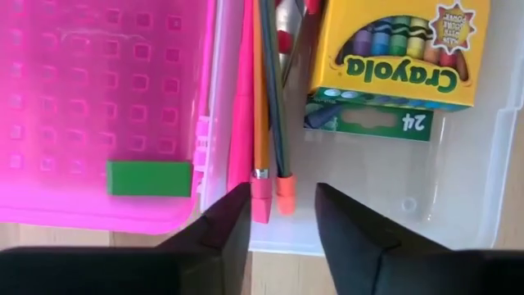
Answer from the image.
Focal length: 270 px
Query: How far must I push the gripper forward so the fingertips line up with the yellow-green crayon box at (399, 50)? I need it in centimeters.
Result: 2.7 centimeters.
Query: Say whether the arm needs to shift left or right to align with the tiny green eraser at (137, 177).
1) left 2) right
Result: 1
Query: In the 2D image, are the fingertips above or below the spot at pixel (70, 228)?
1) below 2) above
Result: 2
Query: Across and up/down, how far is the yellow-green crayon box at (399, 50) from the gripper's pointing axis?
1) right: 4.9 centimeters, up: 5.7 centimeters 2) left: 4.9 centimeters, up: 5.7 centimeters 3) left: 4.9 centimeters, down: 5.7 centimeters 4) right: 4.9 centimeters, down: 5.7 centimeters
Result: 1
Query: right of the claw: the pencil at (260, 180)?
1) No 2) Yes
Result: 1
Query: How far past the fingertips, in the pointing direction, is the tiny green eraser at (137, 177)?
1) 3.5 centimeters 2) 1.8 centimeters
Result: 1
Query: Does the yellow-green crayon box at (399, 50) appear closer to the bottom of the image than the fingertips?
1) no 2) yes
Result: 1
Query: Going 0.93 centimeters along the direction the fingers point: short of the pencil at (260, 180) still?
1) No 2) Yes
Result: 2
